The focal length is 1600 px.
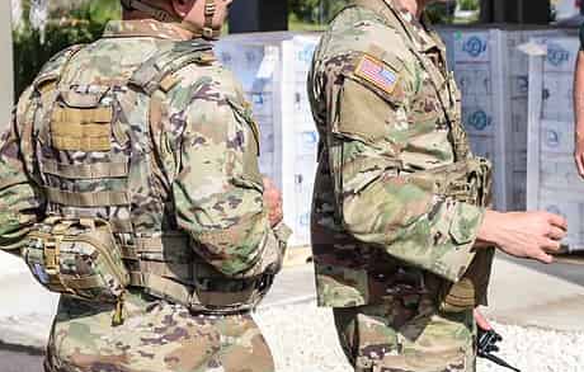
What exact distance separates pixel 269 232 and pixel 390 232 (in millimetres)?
284

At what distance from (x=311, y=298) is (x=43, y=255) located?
18.8 ft

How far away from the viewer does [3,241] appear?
3.58 meters

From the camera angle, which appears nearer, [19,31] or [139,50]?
[139,50]

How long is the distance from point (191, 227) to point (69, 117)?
0.35m

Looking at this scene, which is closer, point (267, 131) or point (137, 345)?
point (137, 345)

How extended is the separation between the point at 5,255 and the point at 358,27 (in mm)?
7443

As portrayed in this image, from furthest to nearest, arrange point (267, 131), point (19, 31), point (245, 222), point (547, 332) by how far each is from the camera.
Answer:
point (19, 31) > point (267, 131) > point (547, 332) > point (245, 222)

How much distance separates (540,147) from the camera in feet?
32.4

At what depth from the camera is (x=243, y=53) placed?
31.9 ft

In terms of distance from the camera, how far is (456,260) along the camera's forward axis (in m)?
3.54

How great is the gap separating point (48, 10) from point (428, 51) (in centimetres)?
3959

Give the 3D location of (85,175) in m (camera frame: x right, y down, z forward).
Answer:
(-0.43, -0.02, 3.34)

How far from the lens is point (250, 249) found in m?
3.30

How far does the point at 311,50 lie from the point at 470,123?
53.0 inches

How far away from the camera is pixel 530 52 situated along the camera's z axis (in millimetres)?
9888

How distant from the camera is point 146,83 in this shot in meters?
3.26

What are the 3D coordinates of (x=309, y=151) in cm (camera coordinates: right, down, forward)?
(11, -21, 982)

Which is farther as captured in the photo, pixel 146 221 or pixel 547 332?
pixel 547 332

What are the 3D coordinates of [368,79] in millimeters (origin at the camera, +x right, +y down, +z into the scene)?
(168, -233, 3497)

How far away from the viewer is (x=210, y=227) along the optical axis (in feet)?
10.6

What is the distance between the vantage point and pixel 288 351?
7.81m

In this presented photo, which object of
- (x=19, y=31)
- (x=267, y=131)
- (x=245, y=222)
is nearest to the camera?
(x=245, y=222)
